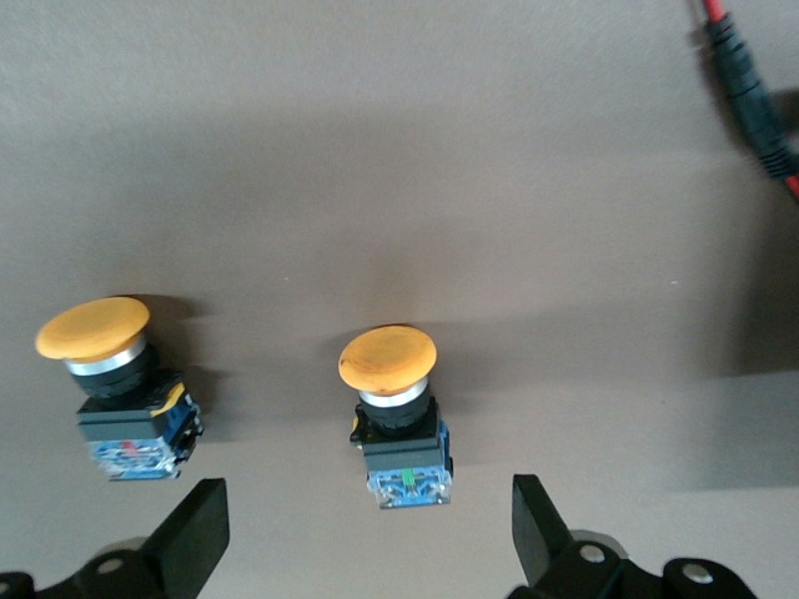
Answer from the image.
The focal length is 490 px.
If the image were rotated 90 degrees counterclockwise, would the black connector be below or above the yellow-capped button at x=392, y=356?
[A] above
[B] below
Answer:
[A]
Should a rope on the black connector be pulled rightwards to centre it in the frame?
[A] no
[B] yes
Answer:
[A]
